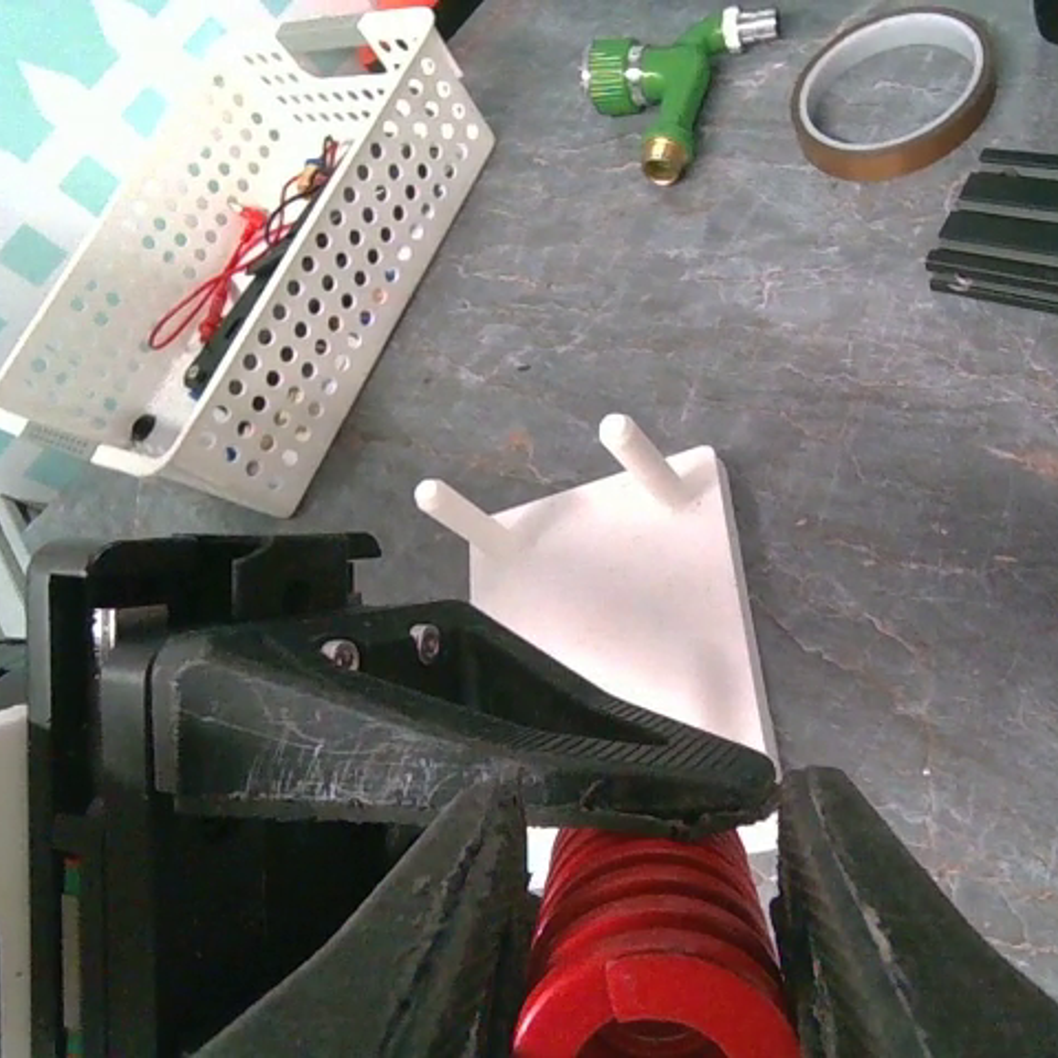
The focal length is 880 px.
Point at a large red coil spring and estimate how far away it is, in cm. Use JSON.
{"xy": [655, 964], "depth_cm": 7.7}
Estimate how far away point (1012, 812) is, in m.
0.279
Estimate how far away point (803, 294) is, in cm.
39.3
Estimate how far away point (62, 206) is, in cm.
56.6
